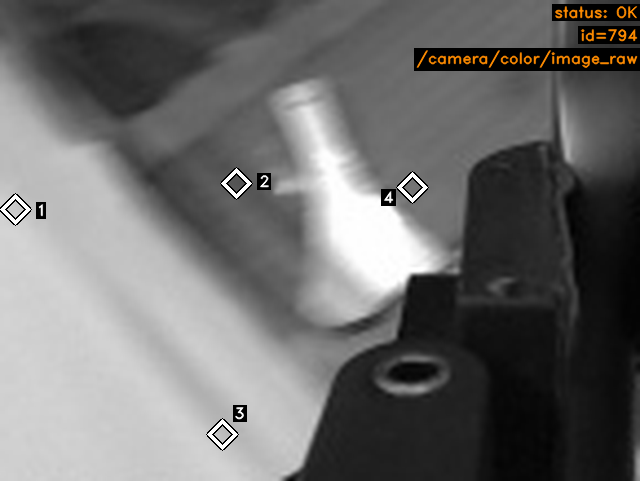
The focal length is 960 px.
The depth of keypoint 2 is 0.35 m.
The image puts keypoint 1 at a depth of 0.37 m.
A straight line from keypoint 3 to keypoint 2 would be 0.09 m long.
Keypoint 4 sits 0.33 m from the camera.
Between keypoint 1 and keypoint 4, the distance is 0.14 m.
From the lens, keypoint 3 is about 0.30 m away.
